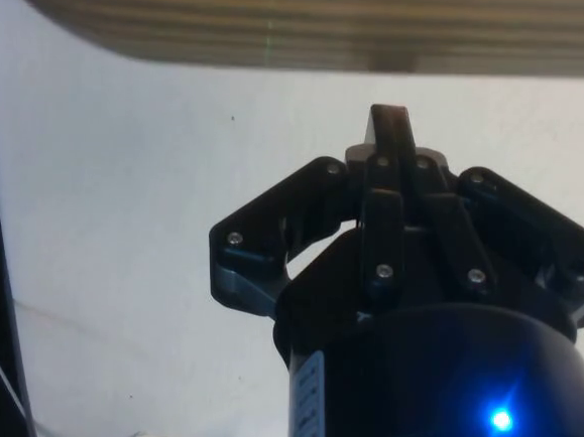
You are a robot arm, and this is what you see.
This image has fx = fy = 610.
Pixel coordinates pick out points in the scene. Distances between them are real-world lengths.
Question: Tell me how far it is between point column 435, row 104 and point column 2, row 75. Tell me briefly.
Answer: Roughly 309 mm in a straight line.

Question: Find the depth of point column 246, row 166. Tell me briefly.
Answer: About 486 mm.

Question: What is the depth value of point column 276, row 141? Tell me briefly.
Answer: Estimated at 470 mm.

Question: Range to point column 435, row 104? Tell me briefly.
Answer: I'd say 446 mm.

Question: From the camera's point of view, which is nearer: point column 192, row 326 or point column 360, row 112? Tell me briefly.
Answer: Should be point column 360, row 112.

